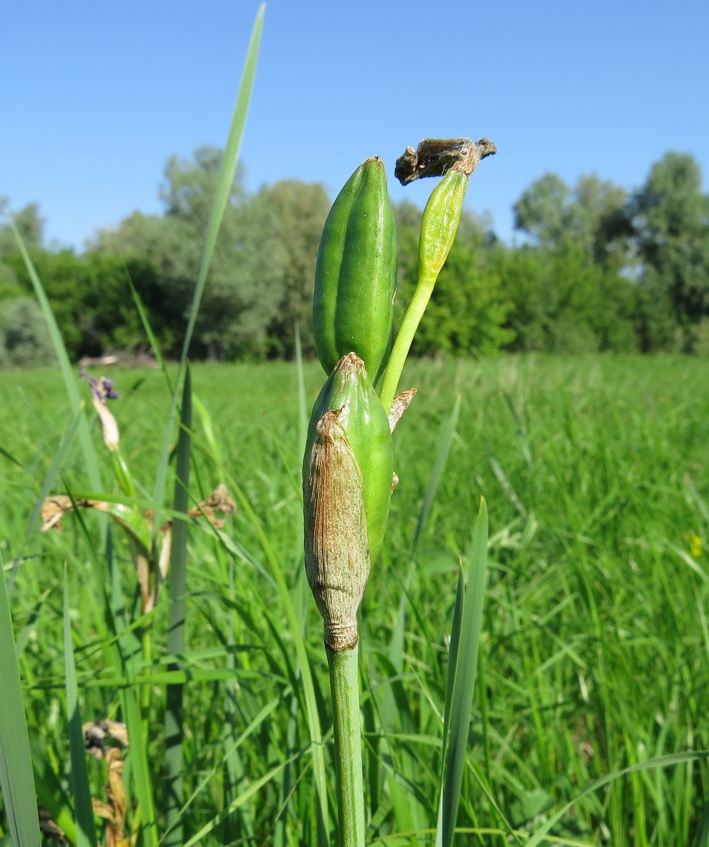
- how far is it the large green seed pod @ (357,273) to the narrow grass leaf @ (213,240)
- Roughly 3.2 inches
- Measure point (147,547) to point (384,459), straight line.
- Roughly 6.3 inches
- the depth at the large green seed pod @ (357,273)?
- Roughly 6.8 inches
